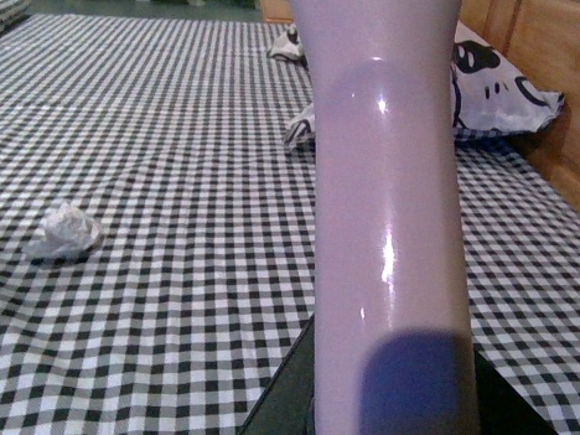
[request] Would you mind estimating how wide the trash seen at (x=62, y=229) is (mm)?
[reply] Just about 50mm.
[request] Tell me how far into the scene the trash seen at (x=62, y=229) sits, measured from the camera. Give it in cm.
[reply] Close to 49.9cm.
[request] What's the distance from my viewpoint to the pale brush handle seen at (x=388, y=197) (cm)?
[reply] It's about 7.7cm away.
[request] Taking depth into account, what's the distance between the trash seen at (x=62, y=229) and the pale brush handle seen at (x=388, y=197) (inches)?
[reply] Close to 20.1in.
